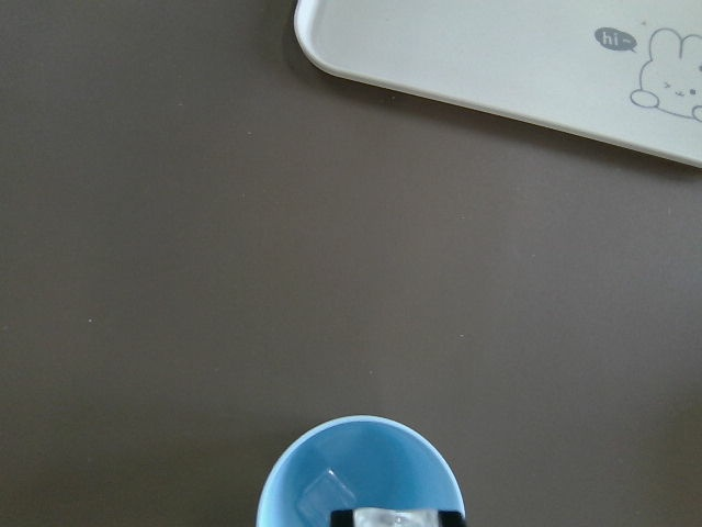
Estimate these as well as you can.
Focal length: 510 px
- Tell me the distance from the viewpoint to the spot at pixel (1, 167). I need it in metres. Use a full sentence.
- From the lens, the spot at pixel (1, 167) is about 0.290 m away.
- Depth reading at the spot at pixel (643, 287) in metres? Use a full sentence.
- The range from the camera to the spot at pixel (643, 287) is 0.300 m.
- Could you estimate how far the spot at pixel (102, 232) is from the camera in metres? Use a full sentence.
- The camera sees the spot at pixel (102, 232) at a depth of 0.286 m.
